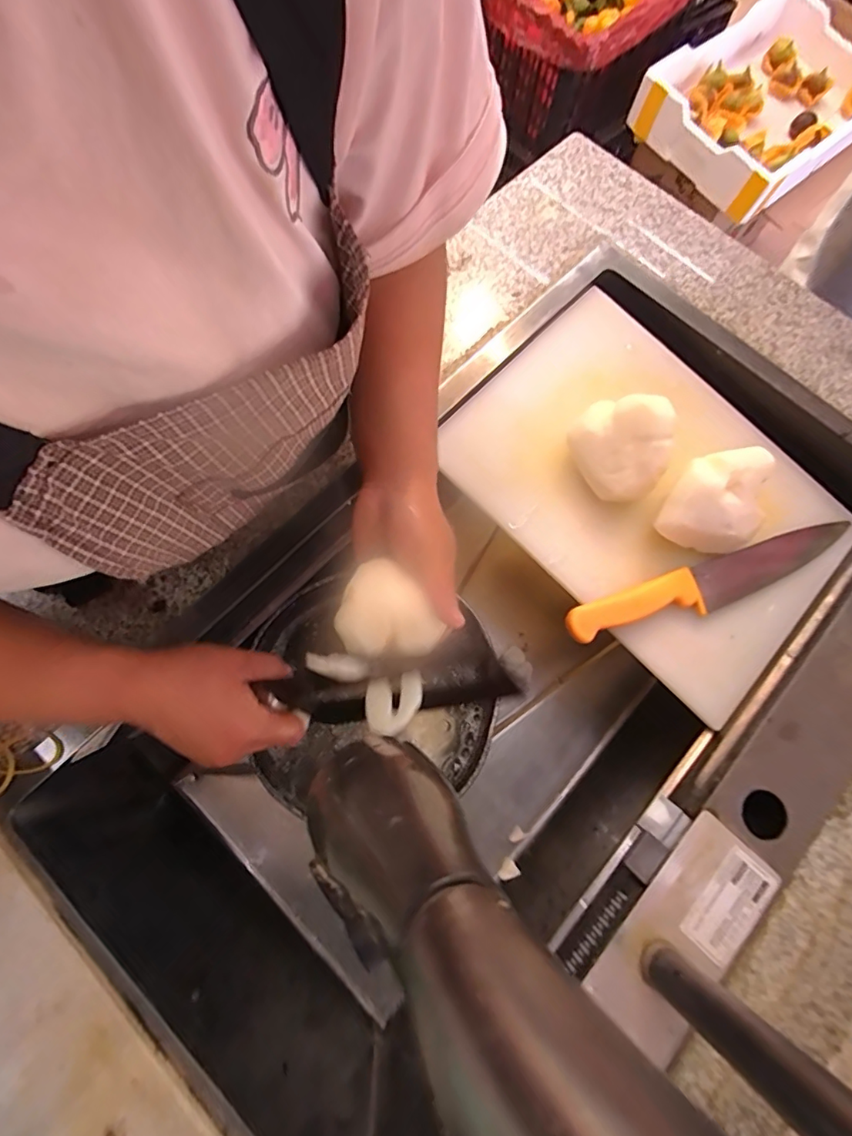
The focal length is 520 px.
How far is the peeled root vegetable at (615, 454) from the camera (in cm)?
46.5
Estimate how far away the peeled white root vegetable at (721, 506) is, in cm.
46.7
